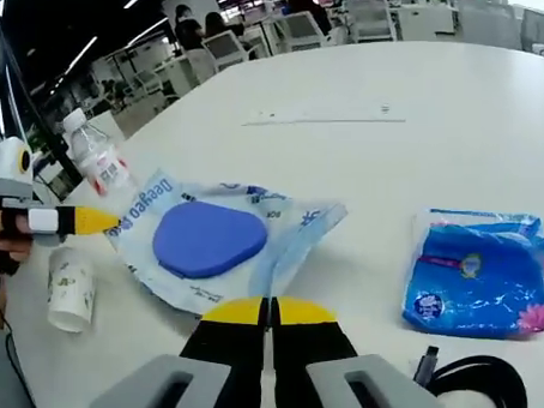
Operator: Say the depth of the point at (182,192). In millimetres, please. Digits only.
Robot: 247
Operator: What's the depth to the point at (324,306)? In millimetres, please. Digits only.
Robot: 171
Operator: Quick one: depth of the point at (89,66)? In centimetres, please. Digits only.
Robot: 380.8
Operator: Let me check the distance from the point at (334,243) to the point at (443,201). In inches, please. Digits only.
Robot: 4.4
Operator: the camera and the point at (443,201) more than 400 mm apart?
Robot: No.
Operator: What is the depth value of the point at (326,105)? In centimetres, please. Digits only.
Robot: 40.6
